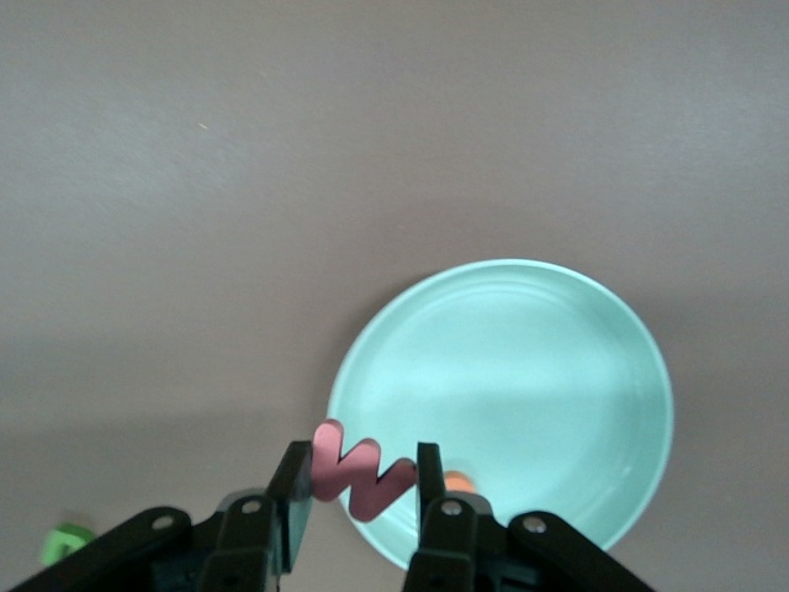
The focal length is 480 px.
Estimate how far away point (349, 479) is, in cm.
15.2
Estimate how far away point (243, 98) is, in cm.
26.2
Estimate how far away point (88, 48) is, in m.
0.254
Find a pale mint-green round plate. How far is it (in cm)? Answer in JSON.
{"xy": [513, 363], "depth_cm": 28.7}
